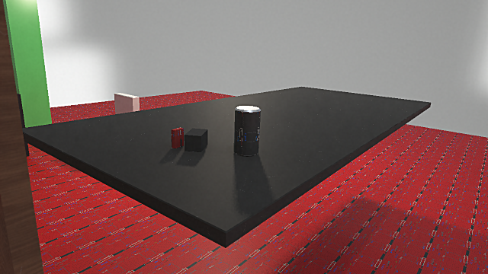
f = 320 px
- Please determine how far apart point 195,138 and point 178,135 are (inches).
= 2.3
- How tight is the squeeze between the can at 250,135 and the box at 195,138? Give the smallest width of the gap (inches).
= 3.2
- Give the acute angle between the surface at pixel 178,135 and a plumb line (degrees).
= 0
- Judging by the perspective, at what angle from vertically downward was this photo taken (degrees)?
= 74
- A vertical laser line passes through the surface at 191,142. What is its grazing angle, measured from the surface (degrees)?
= 0
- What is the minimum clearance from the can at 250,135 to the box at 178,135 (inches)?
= 5.7
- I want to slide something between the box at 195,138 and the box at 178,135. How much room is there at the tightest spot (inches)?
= 0.6
